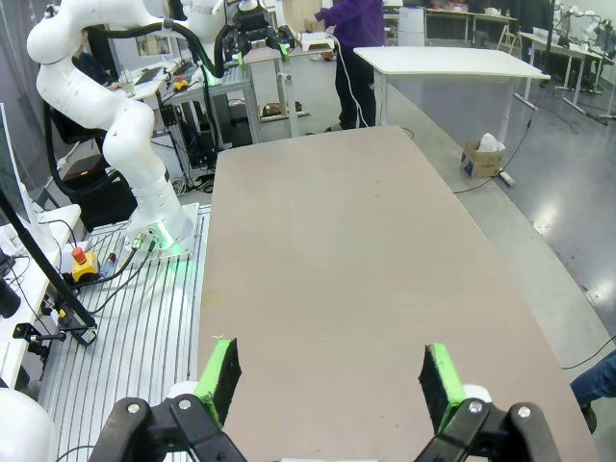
Query: depth of the spot at (486, 217)
Answer in cm.
Result: 202.6
Query: How distant is the spot at (318, 238) from the spot at (416, 394), in cm?
Result: 38.2
Query: Depth of the spot at (248, 382) from the viewer, in cm?
Result: 50.8
Query: Which is the far one, the spot at (318, 238) or the spot at (387, 379)?
Result: spot at (318, 238)
Query: Between the spot at (248, 382) and the spot at (292, 182), how far is it, in cm?
Result: 54.5
Query: Does the spot at (416, 394) sit beyond the 28 cm mark from the camera?
Result: Yes.
